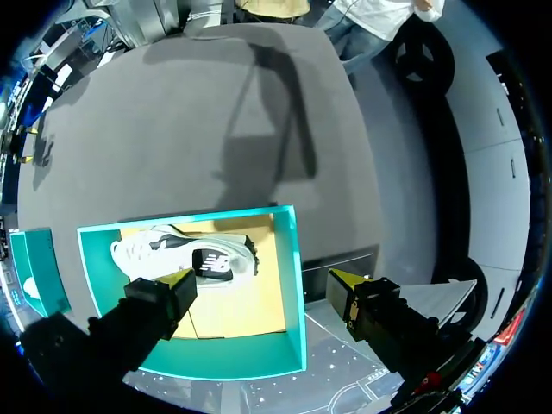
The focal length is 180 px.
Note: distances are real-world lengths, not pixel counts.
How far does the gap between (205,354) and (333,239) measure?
15.05 inches

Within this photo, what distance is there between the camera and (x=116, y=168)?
0.318 m

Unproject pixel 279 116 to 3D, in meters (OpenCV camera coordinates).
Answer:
(0.020, -0.200, 0.375)

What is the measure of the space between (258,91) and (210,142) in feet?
0.551

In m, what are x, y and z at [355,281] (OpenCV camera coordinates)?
(0.045, 0.039, 0.083)

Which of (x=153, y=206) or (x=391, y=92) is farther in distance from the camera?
(x=391, y=92)

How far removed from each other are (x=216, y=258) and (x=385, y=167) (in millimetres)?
1477

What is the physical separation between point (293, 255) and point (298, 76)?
43.5 cm

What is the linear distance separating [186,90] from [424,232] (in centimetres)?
206.2

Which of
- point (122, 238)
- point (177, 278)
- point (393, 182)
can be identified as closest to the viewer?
point (177, 278)

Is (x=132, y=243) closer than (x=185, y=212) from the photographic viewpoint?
Yes

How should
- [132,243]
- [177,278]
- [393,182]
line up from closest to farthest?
[177,278], [132,243], [393,182]

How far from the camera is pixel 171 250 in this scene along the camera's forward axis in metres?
0.245

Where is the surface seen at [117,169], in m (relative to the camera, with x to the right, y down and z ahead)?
(-0.366, -0.089, 0.319)

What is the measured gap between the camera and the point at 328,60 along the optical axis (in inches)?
15.82

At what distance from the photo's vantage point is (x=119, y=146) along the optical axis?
32.0 centimetres

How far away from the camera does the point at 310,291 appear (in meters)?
0.373

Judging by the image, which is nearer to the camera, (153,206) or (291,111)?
(153,206)

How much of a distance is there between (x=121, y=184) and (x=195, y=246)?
0.272 metres

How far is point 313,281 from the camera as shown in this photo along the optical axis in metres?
0.375

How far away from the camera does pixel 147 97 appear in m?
0.331

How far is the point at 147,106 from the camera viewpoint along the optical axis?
1.088ft

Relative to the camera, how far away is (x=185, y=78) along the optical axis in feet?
1.136
